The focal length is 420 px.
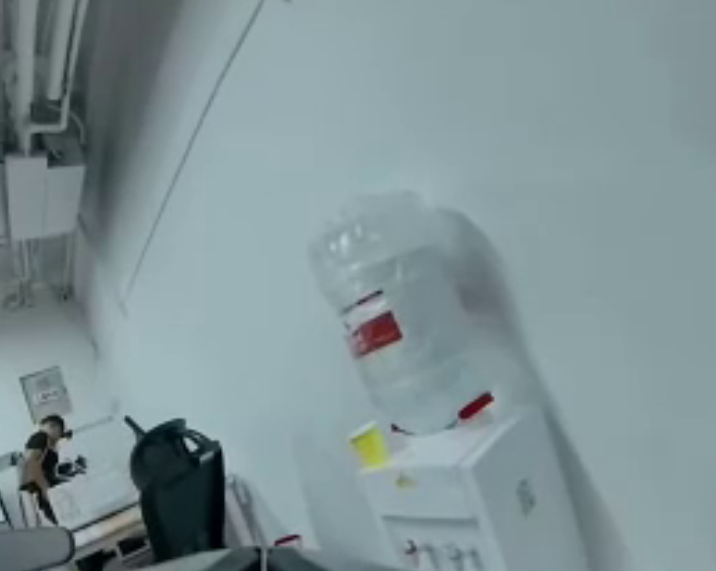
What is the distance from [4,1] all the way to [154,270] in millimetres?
1683

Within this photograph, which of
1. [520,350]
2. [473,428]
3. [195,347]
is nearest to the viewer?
[473,428]

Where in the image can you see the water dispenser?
(473, 500)

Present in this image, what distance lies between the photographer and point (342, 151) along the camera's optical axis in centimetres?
109.3

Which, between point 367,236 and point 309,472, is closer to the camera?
point 367,236

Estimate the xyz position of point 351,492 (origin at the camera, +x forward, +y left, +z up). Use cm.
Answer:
(134.0, 0.6, -71.1)

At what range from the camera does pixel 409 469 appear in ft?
2.351

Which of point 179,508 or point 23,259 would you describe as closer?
point 179,508

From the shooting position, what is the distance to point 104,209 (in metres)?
2.727

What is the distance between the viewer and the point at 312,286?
128.9 centimetres

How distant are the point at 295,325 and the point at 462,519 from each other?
863 millimetres

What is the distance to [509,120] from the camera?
78.5 centimetres

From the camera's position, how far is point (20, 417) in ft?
10.493

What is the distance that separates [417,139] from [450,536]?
32.40 inches

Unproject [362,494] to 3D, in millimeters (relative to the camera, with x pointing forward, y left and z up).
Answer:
(1306, -32, -701)

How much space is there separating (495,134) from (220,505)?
134.9 centimetres

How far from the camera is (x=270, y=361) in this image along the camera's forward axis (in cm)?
155.2

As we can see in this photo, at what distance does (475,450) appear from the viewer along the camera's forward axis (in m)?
0.672
